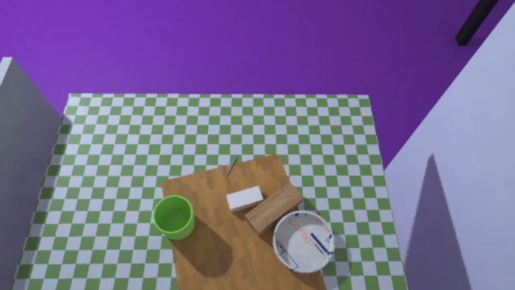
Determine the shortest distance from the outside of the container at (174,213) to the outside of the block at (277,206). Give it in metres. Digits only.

0.099

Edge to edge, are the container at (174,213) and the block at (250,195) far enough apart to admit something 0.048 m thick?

Yes.

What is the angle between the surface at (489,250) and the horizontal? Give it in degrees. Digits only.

90

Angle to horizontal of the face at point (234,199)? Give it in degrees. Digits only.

0

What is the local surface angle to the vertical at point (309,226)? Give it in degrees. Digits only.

90

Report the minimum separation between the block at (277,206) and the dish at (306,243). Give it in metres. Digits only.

0.005

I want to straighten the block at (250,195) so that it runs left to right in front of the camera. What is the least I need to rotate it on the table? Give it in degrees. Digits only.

18

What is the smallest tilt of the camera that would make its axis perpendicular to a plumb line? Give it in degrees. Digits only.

61

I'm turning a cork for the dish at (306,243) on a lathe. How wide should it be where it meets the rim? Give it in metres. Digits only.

0.112

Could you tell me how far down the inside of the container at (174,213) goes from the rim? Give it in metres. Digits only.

0.059

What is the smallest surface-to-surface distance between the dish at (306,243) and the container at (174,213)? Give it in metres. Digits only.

0.159

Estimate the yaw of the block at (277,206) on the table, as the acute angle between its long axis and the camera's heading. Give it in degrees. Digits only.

49

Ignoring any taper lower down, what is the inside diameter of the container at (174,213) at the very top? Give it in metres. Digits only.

0.069

